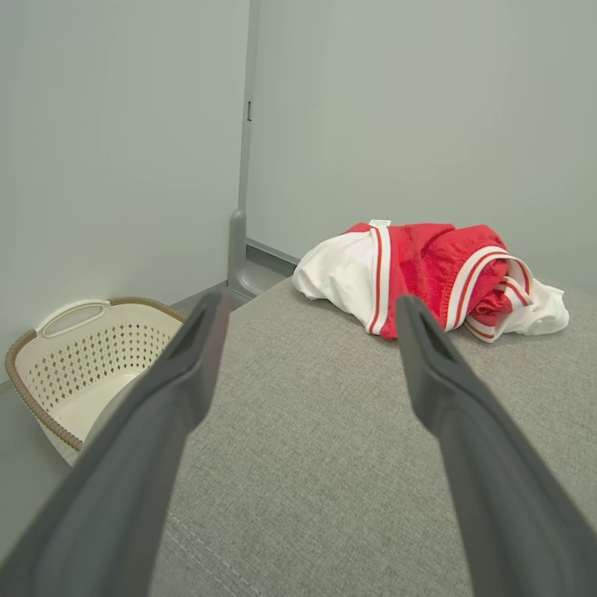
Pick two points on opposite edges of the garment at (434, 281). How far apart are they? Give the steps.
Physical size ≈ 26.0 cm
Edges: (293, 276), (549, 286)
Size in the image = √((549 − 293)² + (286 − 276)²) = 256 px
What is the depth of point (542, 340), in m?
0.365
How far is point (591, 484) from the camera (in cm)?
24.4
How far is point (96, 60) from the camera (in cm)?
51.7
